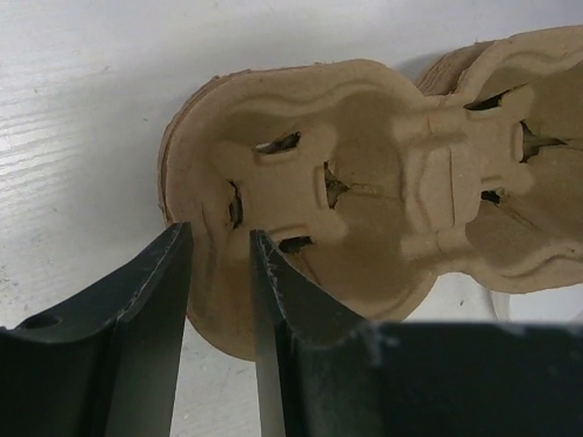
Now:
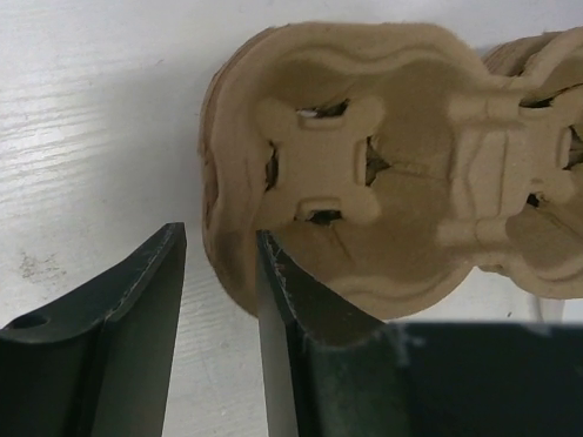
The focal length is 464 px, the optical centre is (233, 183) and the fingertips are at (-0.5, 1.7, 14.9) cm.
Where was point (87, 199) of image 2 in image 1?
[38, 208]
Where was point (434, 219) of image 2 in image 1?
[395, 235]
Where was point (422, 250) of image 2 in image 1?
[388, 267]
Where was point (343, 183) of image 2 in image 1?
[307, 210]
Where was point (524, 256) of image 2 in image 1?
[486, 258]
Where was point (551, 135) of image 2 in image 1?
[504, 132]
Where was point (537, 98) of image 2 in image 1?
[483, 100]
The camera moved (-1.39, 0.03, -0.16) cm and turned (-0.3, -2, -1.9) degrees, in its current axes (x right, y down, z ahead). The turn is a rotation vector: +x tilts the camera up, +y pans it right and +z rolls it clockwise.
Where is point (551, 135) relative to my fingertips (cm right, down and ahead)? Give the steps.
Match in image 1: (504, 132)
Lens distortion: too large to triangulate
Depth: about 22.5 cm
Right of the camera: about 15.7 cm
Down from the camera: about -2.4 cm
From the fingertips = (right, down, depth) - fingertips = (15.7, -2.4, 22.5) - (-0.5, 1.7, 14.9) = (16.2, -4.1, 7.6) cm
Between the fingers? no
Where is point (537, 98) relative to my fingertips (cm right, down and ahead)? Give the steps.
Match in image 1: (483, 100)
Lens distortion: too large to triangulate
Depth: about 21.8 cm
Right of the camera: about 14.5 cm
Down from the camera: about -4.1 cm
From the fingertips = (right, down, depth) - fingertips = (14.5, -4.1, 21.8) - (-0.5, 1.7, 14.9) = (15.0, -5.8, 6.9) cm
Between the fingers? no
